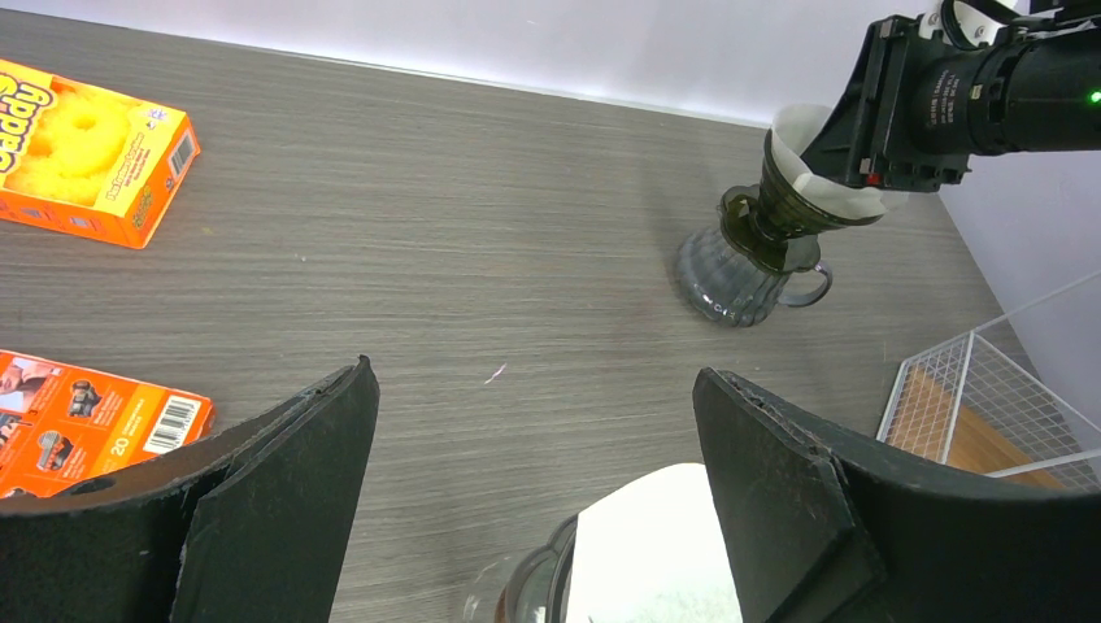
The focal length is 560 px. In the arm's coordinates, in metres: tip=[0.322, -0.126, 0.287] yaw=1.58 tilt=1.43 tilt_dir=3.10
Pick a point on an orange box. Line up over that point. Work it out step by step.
Orange box: pixel (55, 135)
Going straight down, the gripper lands at: (412, 544)
Error right in the image: about -0.277 m
Error up in the image: about 0.242 m
Image right, in the arm's axes = (cos(yaw), sin(yaw)) = (cos(1.58), sin(1.58)) = (-0.009, 1.000)
Image up, in the arm's axes = (-sin(yaw), cos(yaw)) = (-1.000, -0.009)
Move = error right * image right + error up * image up = -0.277 * (-0.009, 1.000) + 0.242 * (-1.000, -0.009) = (-0.240, -0.279) m
Goal = tip + move = (0.322, -0.126) + (-0.240, -0.279) = (0.082, -0.405) m
Distance to move = sqrt((-0.240)^2 + (-0.279)^2) = 0.368 m
Lined up before the move (within 0.02 m)? 0.368 >= 0.02, so no
